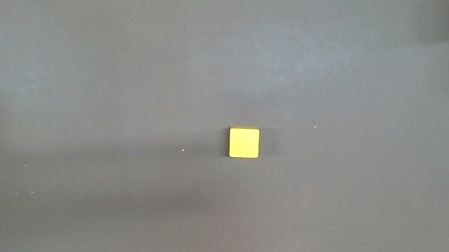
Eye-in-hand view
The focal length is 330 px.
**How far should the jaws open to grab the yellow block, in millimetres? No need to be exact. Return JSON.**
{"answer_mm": 51}

